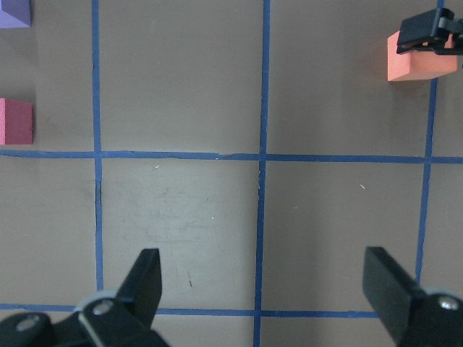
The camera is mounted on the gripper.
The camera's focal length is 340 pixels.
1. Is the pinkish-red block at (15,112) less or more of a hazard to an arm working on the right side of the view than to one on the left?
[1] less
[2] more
1
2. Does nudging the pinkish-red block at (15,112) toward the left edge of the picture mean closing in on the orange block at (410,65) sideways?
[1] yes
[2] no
2
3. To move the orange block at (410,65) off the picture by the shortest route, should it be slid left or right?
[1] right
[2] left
1
